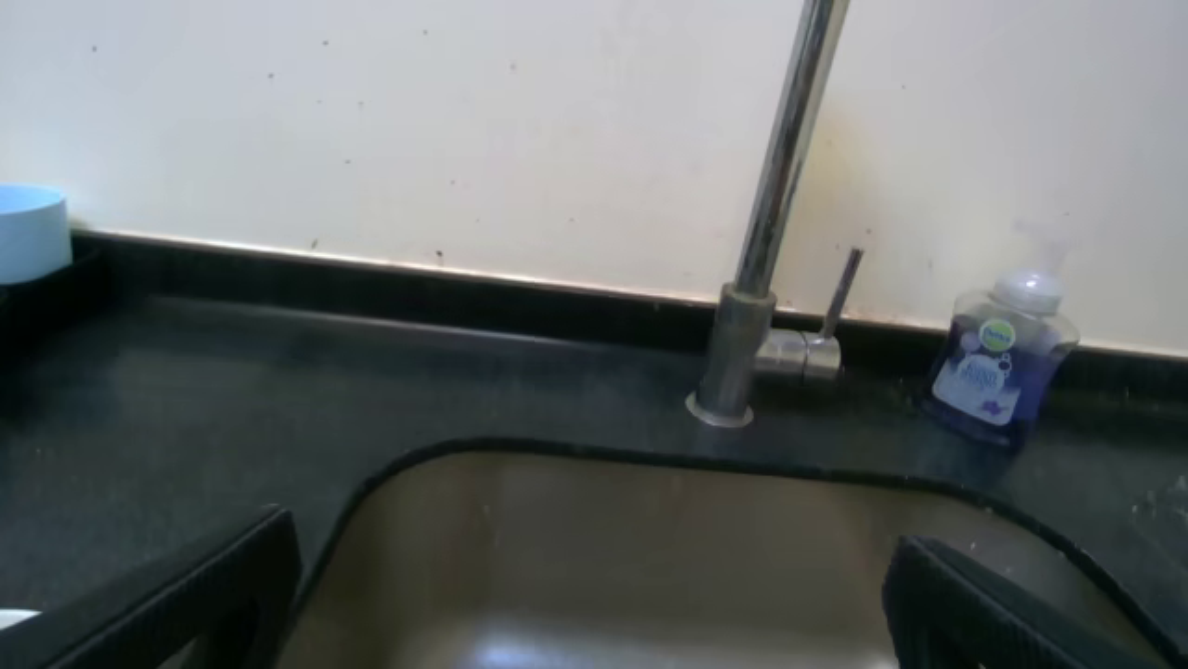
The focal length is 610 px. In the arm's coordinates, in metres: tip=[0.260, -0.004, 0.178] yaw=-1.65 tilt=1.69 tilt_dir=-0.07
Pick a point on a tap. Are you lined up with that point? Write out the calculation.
Tap: at (771, 222)
Going straight down, the gripper lands: below the image
Offset right in the image: about 0.084 m
Offset up in the image: about 0.266 m
Image right, in the arm's axes = (cos(yaw), sin(yaw)) = (cos(-1.65), sin(-1.65)) = (-0.079, -0.997)
Image up, in the arm's axes = (-sin(yaw), cos(yaw)) = (0.997, -0.079)
Move = offset right * image right + offset up * image up = 0.084 * (-0.079, -0.997) + 0.266 * (0.997, -0.079) = (0.259, -0.105) m
Goal = tip + move = (0.260, -0.004) + (0.259, -0.105) = (0.519, -0.109) m
Length of the move = sqrt(0.259^2 + (-0.105)^2) = 0.279 m
Lined up (within 0.02 m)? 0.279 >= 0.02, so no
